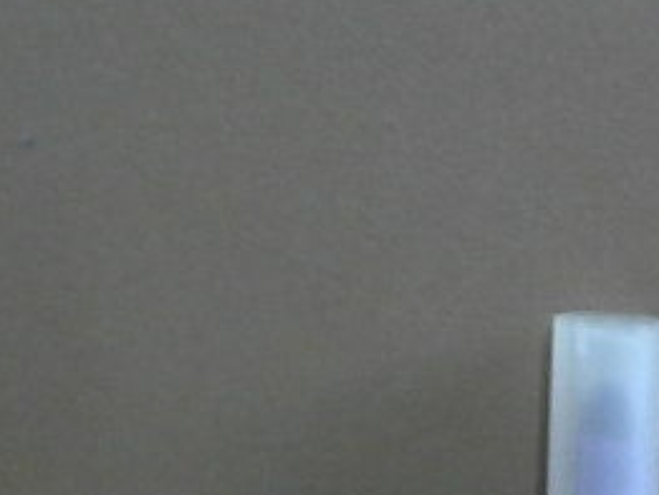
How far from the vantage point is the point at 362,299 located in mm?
170

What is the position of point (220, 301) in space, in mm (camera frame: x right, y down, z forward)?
(-15, 8, 173)

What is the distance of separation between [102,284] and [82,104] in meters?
0.026

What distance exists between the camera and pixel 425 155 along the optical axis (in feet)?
0.550

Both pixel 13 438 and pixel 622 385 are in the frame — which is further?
pixel 13 438

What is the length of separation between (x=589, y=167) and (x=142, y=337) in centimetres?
6.9

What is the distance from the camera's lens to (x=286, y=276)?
171 millimetres

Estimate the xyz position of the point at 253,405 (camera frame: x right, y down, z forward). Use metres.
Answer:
(-0.011, 0.023, 0.173)

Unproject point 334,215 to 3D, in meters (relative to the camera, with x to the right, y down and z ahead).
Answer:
(0.001, -0.005, 0.170)

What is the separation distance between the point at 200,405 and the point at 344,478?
23 millimetres

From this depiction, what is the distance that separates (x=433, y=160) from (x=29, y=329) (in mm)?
63

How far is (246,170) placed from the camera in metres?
0.171

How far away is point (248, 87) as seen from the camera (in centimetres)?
17.0

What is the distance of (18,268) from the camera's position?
0.176m

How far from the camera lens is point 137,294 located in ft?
0.570

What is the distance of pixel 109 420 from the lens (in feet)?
0.576

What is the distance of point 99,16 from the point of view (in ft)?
0.563

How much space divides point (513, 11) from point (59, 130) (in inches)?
2.67

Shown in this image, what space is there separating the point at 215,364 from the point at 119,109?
39 mm
